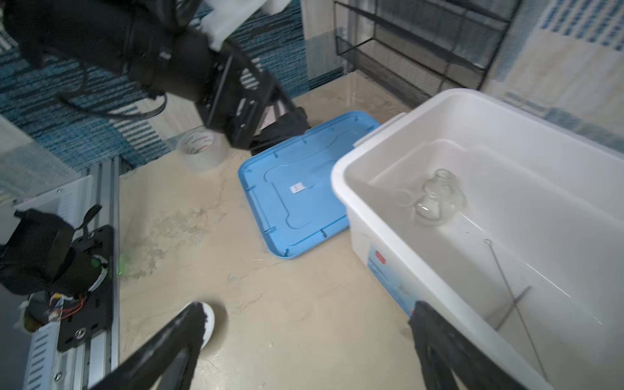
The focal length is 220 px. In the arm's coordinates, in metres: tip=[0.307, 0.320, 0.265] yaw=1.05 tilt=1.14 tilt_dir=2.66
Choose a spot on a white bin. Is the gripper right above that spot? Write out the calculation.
White bin: at (542, 180)
Where the gripper would land: (325, 359)
Offset right in the picture ≈ 0.264 m
Offset up in the picture ≈ 0.145 m
Picture right, in the arm's axes = (cos(yaw), sin(yaw)) = (cos(1.05), sin(1.05)) = (0.498, 0.867)
Picture up, in the arm's axes = (-sin(yaw), cos(yaw)) = (-0.867, 0.498)
Move = offset right × picture right + offset up × picture up = 0.264 × (0.498, 0.867) + 0.145 × (-0.867, 0.498) = (0.006, 0.301) m
New position = tip + move = (0.307, 0.320) + (0.006, 0.301) = (0.313, 0.621) m
Length of the move = √(0.006² + 0.301²) = 0.301 m
Lined up (within 0.02 m)? 0.301 ≥ 0.02, so no
